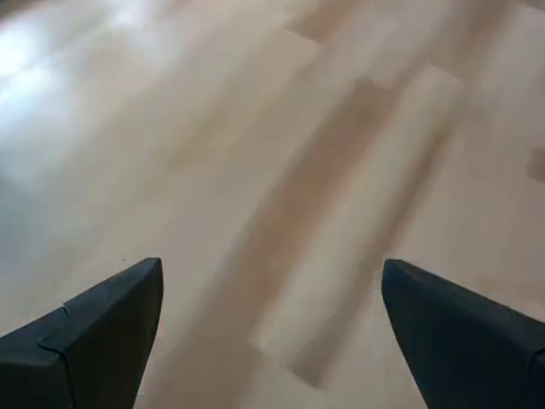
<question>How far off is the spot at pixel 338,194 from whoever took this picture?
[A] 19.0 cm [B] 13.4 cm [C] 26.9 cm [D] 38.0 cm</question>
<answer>[C] 26.9 cm</answer>
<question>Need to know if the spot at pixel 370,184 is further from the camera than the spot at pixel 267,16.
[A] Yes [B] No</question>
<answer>[B] No</answer>
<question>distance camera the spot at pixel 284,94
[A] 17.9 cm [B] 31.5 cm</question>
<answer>[B] 31.5 cm</answer>
